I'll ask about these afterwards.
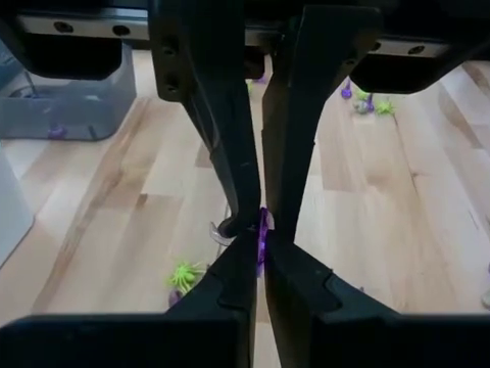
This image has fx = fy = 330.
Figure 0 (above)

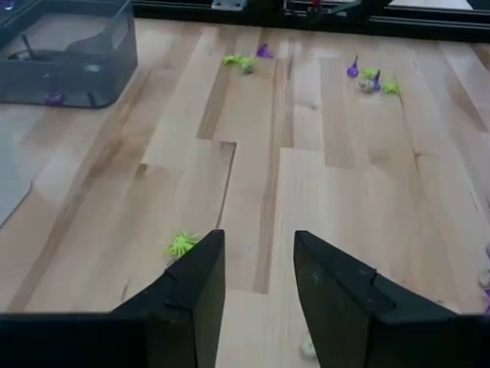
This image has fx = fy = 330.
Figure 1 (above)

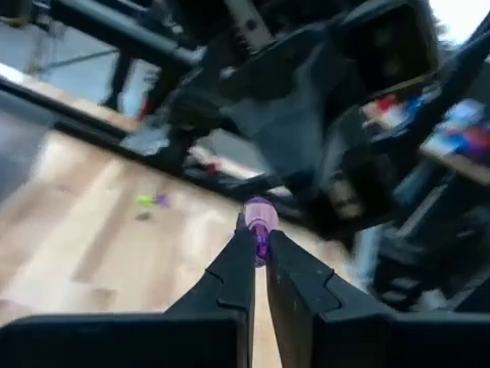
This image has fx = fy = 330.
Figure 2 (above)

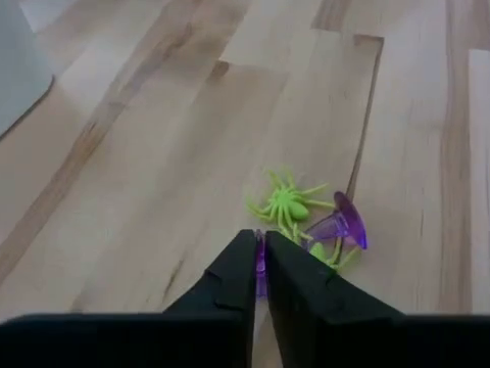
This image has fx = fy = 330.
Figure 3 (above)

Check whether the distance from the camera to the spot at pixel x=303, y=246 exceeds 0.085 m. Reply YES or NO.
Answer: YES.
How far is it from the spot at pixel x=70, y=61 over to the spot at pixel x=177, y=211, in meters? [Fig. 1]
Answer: 0.191
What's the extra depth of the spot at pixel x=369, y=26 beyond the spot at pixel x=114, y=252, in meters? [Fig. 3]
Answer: 0.073
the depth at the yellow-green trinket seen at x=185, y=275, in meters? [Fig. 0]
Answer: 0.251
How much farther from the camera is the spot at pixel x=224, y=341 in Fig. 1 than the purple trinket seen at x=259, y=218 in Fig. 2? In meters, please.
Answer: 0.097
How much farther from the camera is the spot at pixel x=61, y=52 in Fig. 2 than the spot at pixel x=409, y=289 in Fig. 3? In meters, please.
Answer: 3.339
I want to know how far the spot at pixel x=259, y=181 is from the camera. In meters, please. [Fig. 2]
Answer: 0.591
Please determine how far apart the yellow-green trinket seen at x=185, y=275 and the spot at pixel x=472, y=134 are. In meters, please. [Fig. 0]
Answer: 0.353
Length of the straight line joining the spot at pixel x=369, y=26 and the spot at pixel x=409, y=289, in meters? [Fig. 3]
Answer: 0.157
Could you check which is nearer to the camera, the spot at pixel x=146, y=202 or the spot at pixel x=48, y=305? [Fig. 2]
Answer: spot at pixel x=48, y=305
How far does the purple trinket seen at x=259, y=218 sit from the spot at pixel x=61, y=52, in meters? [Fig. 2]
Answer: 4.136
